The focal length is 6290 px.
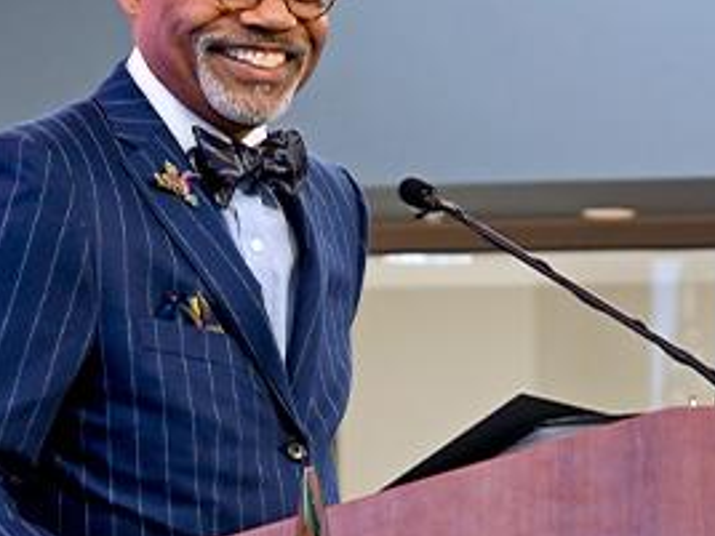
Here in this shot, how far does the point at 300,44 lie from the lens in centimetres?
545

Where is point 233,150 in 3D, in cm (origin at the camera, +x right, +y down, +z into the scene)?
(-11, -10, 542)

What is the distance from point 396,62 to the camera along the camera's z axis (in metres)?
12.0

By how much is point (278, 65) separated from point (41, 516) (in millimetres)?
564

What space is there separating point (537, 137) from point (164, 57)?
6.43 m

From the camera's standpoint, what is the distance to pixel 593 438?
159 inches

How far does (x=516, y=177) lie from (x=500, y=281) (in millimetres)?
2015

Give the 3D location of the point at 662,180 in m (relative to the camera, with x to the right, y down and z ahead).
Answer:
(0.58, -0.17, 11.88)

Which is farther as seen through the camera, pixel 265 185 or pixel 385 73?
pixel 385 73

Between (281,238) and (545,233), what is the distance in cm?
828

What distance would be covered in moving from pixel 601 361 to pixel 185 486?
8.75 meters

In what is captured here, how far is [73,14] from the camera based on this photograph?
12233mm

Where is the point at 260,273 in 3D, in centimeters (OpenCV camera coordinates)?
(-8, 0, 538)

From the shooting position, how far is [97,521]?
5.06 meters

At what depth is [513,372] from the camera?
1385 centimetres

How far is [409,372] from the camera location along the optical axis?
13.9 meters

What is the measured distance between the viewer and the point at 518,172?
39.0 ft

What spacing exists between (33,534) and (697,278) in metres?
9.05

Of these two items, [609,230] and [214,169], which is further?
[609,230]

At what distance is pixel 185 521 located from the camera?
16.6 ft
